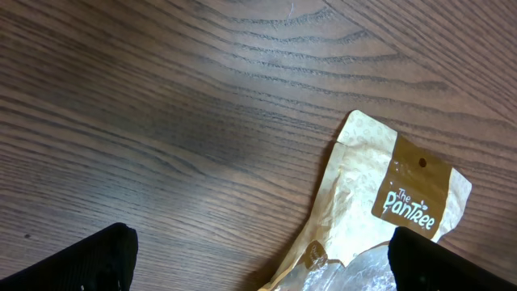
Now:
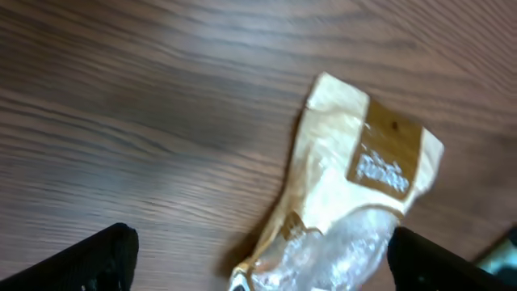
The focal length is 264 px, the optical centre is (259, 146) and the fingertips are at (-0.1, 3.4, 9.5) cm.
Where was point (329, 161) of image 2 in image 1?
[355, 194]
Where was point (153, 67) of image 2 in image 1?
[194, 96]
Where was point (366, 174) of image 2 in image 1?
[391, 210]
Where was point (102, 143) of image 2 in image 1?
[144, 162]
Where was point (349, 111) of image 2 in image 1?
[377, 146]
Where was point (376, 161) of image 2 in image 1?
[402, 197]
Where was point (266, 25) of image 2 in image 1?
[303, 63]
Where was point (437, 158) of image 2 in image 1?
[465, 198]
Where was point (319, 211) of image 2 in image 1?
[342, 243]
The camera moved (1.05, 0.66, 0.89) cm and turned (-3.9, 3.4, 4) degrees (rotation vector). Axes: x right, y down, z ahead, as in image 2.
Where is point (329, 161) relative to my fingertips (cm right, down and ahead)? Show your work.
In image 1: (355, 194)
Lens distortion: small, but there's too little parallax to triangulate reliably
Depth: about 18.6 cm
Right of the camera = (x - centre x) * depth / focal length = (329 - 259) * 18.6 / 264 = 4.9 cm
Down from the camera = (y - centre y) * depth / focal length = (161 - 146) * 18.6 / 264 = 1.1 cm
From the fingertips = (right, down, depth) - fingertips = (4.9, 1.1, 18.6) - (-0.1, 3.4, 9.5) = (5.0, -2.3, 9.1) cm
Is that point where the fingertips would close? no
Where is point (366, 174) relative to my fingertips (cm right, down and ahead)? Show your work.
In image 1: (391, 210)
Lens distortion: small
Corrected for the turn = (391, 210) rotated by (3.9, -3.4, -4) degrees = (374, 181)
Disparity in x = 374 - 366 = 8 px, too small to triangulate
Depth: about 19.7 cm
Right of the camera = (x - centre x) * depth / focal length = (366 - 259) * 19.7 / 264 = 8.0 cm
Down from the camera = (y - centre y) * depth / focal length = (174 - 146) * 19.7 / 264 = 2.1 cm
From the fingertips = (right, down, depth) - fingertips = (8.0, 2.1, 19.7) - (-0.1, 3.4, 9.5) = (8.1, -1.3, 10.2) cm
Is that point where the fingertips would close? no
